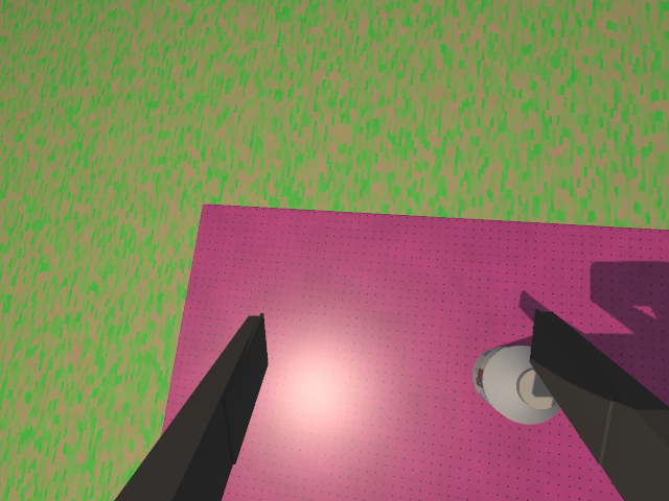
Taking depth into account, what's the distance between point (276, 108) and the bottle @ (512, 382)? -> 129.5 cm
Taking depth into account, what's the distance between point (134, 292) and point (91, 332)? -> 18.5 cm
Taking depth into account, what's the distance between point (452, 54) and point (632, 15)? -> 51.7 cm
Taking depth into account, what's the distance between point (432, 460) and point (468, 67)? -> 121.9 cm
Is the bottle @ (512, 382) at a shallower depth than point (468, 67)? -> Yes
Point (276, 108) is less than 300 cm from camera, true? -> Yes
